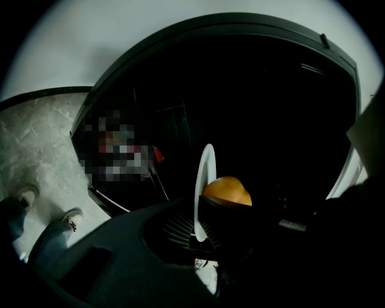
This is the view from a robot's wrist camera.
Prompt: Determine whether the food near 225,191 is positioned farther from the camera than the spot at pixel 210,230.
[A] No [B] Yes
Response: B

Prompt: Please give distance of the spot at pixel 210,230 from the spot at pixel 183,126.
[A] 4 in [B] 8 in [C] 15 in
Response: C

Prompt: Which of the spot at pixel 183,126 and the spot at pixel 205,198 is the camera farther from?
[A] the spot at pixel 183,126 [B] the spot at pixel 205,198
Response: A

